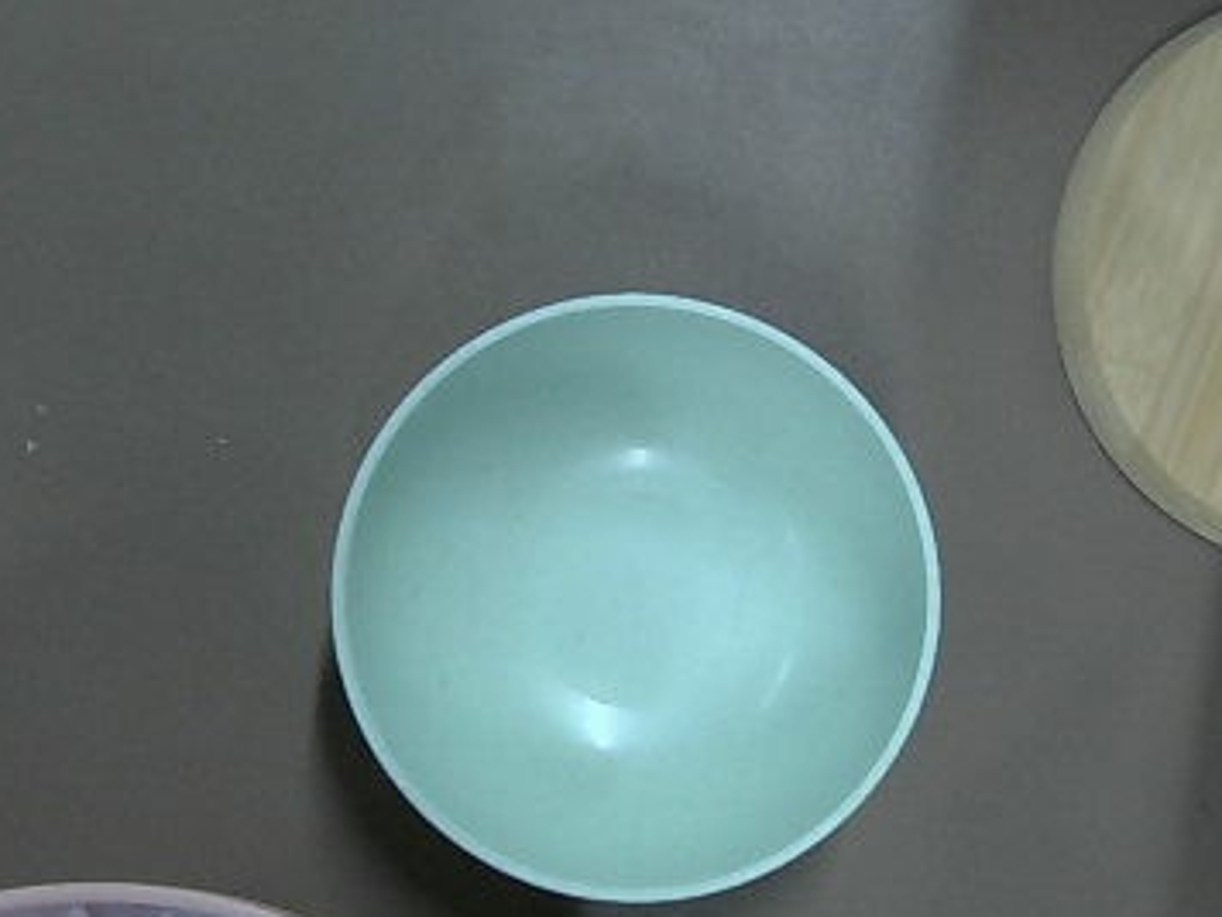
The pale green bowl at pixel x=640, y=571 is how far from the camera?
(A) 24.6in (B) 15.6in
B

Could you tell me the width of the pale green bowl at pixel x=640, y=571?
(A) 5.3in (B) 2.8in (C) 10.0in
A

